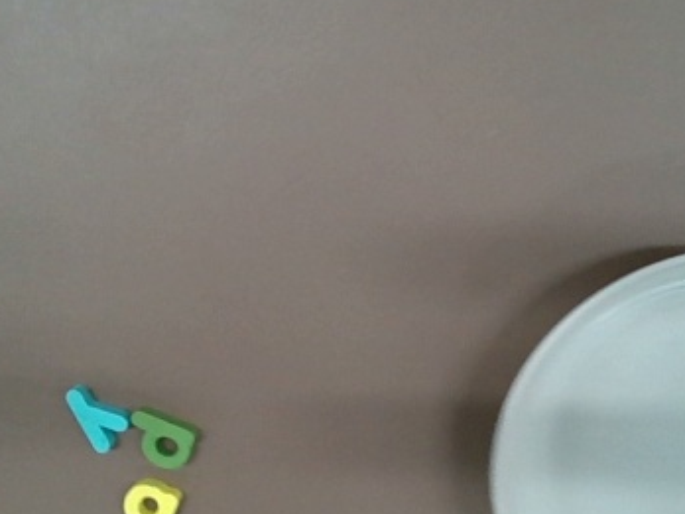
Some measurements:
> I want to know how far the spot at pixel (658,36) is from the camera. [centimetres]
32.0 centimetres, roughly.
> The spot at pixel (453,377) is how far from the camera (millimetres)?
Looks like 353 millimetres.
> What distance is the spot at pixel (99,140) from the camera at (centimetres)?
34.3 centimetres, roughly.
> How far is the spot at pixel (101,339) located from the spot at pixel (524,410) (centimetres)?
Close to 20.0 centimetres.
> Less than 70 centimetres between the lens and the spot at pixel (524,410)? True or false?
True
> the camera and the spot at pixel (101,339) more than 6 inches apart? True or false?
True
